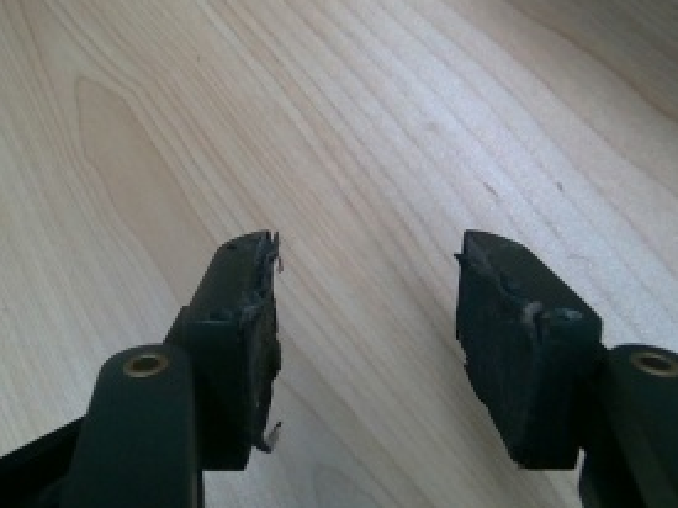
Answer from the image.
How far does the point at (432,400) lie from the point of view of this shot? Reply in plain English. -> About 0.137 m from the camera.
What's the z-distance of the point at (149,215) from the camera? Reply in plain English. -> That's 0.172 m.
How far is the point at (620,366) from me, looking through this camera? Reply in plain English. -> Looks like 0.070 m.
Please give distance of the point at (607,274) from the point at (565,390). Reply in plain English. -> Best guess: 0.071 m.
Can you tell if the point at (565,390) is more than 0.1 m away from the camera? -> No.
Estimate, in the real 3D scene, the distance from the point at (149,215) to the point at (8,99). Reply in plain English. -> approx 0.086 m
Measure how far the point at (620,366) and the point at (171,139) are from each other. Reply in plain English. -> Close to 0.150 m.
